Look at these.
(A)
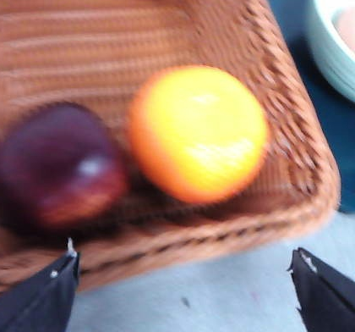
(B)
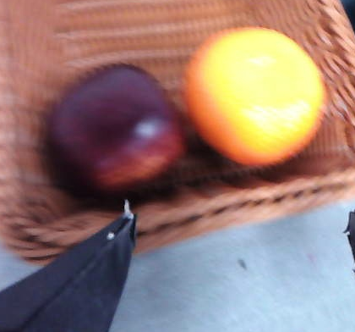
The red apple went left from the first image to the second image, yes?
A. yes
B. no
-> B.
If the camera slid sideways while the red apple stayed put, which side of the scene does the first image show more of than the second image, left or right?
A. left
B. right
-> B.
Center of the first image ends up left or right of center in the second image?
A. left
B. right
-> B.
